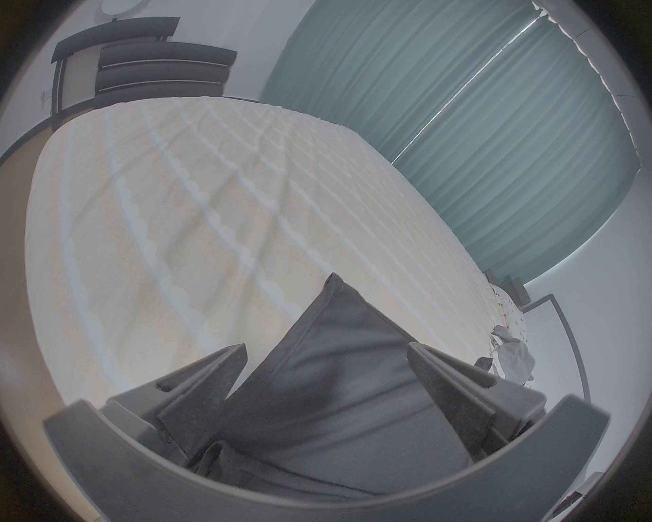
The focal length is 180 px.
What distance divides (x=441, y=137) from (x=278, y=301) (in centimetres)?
158.0

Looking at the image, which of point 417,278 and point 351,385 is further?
point 417,278

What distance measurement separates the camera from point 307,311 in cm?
18.0

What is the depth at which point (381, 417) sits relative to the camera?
147 mm

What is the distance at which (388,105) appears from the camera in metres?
1.055

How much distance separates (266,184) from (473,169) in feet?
5.092

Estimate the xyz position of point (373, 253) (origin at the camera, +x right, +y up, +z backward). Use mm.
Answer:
(87, 14, -310)

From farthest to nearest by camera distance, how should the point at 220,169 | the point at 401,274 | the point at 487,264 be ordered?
the point at 487,264, the point at 401,274, the point at 220,169

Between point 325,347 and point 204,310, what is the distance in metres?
0.117

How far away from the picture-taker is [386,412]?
0.503 feet

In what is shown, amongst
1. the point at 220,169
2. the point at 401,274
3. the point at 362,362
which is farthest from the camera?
the point at 401,274

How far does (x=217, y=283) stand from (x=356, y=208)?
1.004ft

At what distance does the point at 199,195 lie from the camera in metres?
0.175

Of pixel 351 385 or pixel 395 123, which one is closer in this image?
pixel 351 385

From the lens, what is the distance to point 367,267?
277mm

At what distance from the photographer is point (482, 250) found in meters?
1.267

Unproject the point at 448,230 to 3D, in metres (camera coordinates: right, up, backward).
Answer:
(0.749, 0.184, -0.928)

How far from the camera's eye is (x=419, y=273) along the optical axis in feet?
1.244

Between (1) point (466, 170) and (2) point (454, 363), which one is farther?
(1) point (466, 170)

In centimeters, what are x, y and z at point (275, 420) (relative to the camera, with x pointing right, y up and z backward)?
(-3.9, -12.6, -10.7)

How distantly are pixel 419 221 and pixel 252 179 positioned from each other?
0.599m

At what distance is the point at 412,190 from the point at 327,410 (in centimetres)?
109.1

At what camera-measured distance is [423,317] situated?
0.970ft
